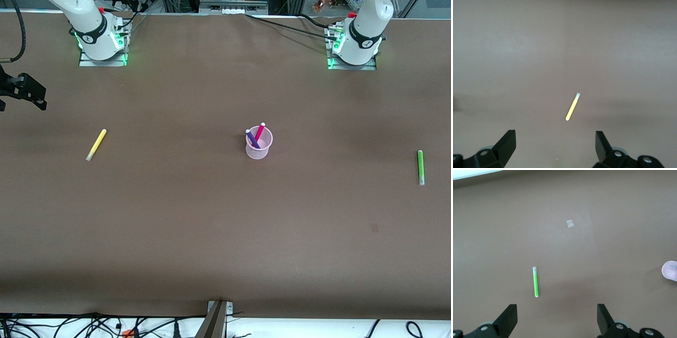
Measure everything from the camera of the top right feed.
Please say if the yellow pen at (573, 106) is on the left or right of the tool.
From what I can see, right.

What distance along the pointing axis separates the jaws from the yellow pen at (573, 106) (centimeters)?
About 42.5 centimetres, forward only.

